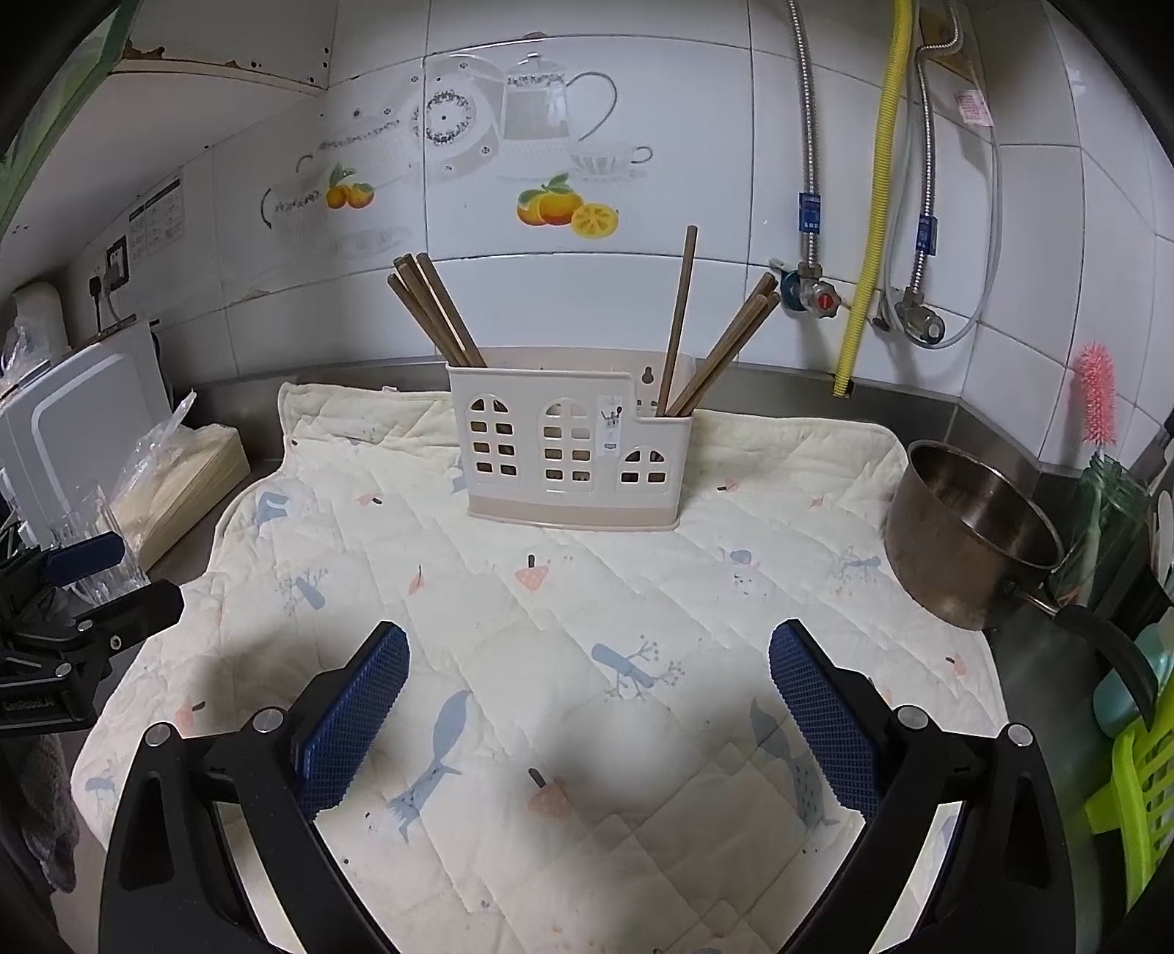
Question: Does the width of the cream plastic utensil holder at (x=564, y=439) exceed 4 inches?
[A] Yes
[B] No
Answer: A

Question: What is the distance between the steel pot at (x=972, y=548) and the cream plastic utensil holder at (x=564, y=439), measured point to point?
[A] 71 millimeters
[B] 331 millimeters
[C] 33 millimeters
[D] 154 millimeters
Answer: B

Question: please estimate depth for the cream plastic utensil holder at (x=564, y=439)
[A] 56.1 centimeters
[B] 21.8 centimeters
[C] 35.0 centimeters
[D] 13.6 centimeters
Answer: C

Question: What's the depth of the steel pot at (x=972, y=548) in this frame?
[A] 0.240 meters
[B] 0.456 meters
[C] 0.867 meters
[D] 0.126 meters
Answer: A

